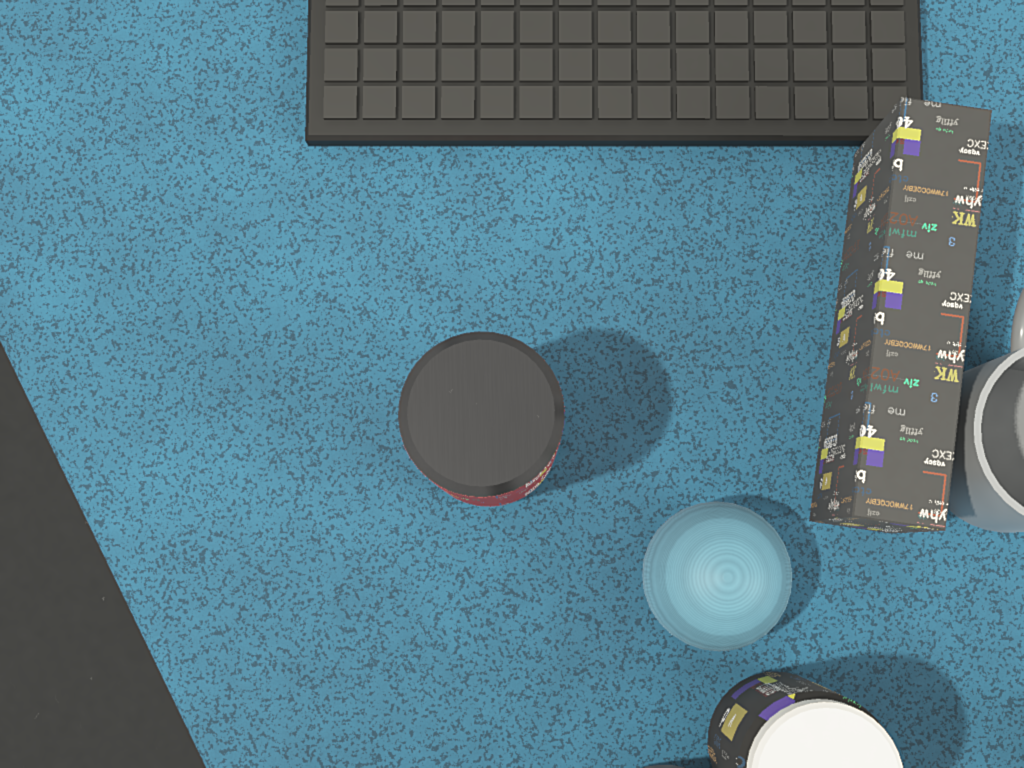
1. how far is it the box at pixel (x=902, y=320) to the can at pixel (x=482, y=417)
0.185 metres
2. How far would I have to move to get from the spot at (x=545, y=389) to the ball at pixel (x=717, y=576) in a straight line?
0.118 metres
3. Find the real distance, not the image one, between the spot at (x=416, y=23) and the spot at (x=0, y=155).
0.217 metres
4. Compare the depth of the can at pixel (x=482, y=417) and the spot at (x=844, y=290). Which is farther?
the spot at (x=844, y=290)
5. Is the spot at (x=0, y=155) or is the ball at pixel (x=717, y=576) the farther one from the camera?
the spot at (x=0, y=155)
